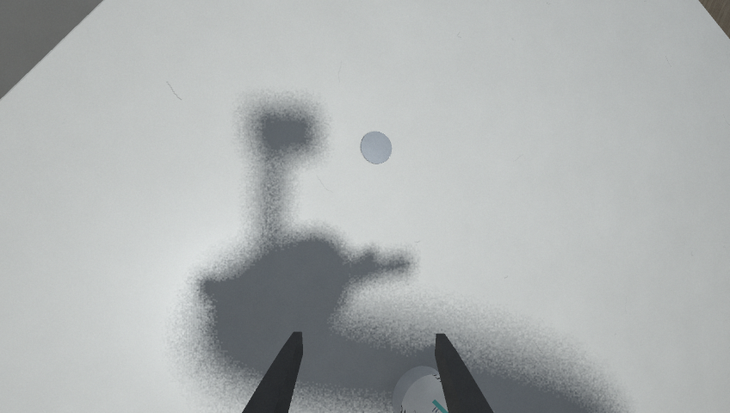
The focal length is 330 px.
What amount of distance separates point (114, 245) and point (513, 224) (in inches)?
11.04

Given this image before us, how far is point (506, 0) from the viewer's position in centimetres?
28.4

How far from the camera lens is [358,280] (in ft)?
0.753

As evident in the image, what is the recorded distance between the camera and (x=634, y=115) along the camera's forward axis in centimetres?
32.5

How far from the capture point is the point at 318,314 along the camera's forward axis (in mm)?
220

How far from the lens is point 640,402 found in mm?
305

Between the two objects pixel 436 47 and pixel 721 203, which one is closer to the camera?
pixel 436 47

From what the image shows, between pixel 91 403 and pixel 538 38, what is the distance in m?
0.416

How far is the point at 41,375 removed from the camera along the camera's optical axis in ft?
0.570

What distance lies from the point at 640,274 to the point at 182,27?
434 millimetres

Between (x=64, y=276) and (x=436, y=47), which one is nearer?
(x=64, y=276)

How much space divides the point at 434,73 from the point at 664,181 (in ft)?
0.895

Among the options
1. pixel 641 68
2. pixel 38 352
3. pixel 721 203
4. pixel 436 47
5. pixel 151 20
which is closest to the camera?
pixel 38 352

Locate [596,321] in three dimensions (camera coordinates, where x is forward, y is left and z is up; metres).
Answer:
(0.295, -0.209, -0.103)

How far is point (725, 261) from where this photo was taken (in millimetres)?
356

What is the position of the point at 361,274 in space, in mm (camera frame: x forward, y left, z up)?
(231, 2, -48)

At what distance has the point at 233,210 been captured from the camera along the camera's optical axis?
207 millimetres
